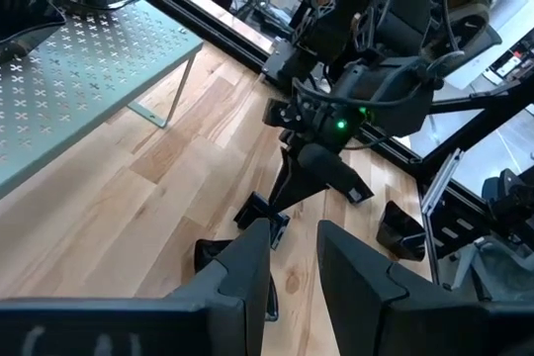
How far off is the glossy black wavy-edged plate at (1, 28) from the hand's fingertips? No need to be exact.
about 244 mm

